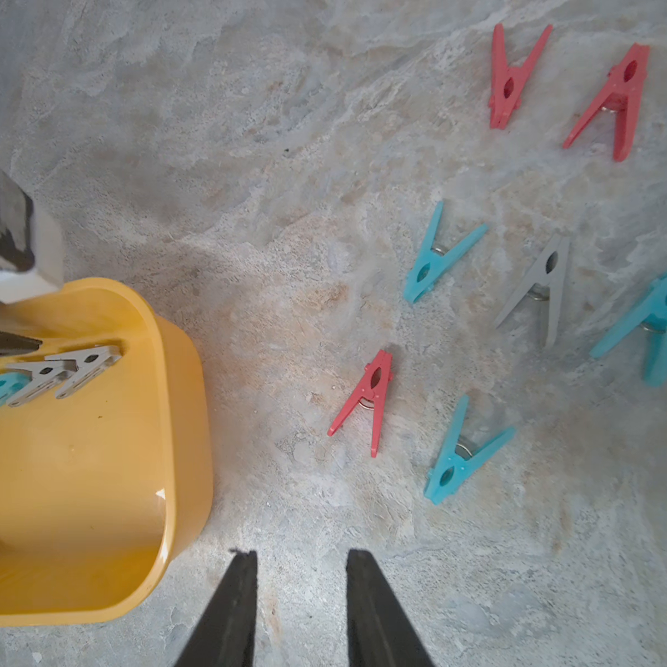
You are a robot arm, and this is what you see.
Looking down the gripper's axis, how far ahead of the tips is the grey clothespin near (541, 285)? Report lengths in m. ~0.129 m.
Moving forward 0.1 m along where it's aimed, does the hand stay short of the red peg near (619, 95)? Yes.
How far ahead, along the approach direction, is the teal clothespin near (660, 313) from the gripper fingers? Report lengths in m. ~0.107 m.
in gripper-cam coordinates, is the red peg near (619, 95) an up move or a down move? Up.
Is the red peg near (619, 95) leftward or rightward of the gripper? Right.
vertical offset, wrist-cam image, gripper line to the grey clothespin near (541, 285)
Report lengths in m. Up: 0.028 m.
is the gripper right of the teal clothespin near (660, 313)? No.
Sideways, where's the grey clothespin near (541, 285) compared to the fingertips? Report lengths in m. Right: 0.124 m.
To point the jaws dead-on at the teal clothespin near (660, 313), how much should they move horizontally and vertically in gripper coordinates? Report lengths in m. Right: 0.171 m, up: 0.023 m.
